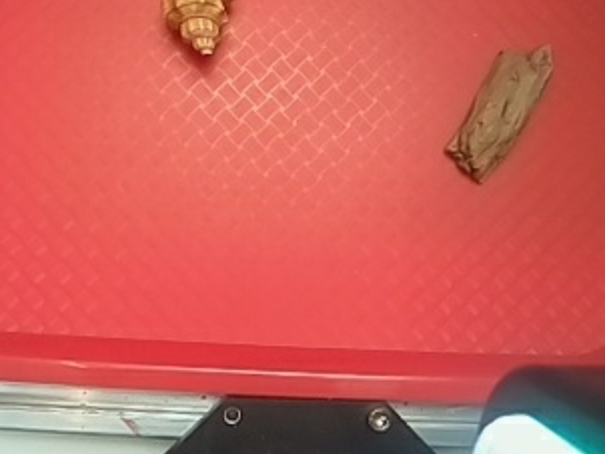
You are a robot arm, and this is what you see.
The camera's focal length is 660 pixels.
More than 54 cm between the camera and the point at <125, 357>?
(a) No (b) Yes
(a) No
Less than 50 cm between the lens and the point at <7, 27>?
(a) Yes (b) No
(a) Yes
Need depth of the point at <473, 191> from the camera.
(a) 48.1 cm (b) 119.9 cm (c) 75.9 cm (d) 30.4 cm
(d) 30.4 cm
Depth estimate for the point at <123, 343>, please.
(a) 8.7 cm (b) 28.1 cm (c) 15.7 cm (d) 4.9 cm
(b) 28.1 cm
Can you tell how far the point at <131, 391> is from the camera?
(a) 90.6 cm (b) 28.5 cm (c) 61.6 cm (d) 41.9 cm
(b) 28.5 cm
What is the depth value of the point at <601, 345>?
(a) 56.5 cm (b) 31.0 cm
(b) 31.0 cm
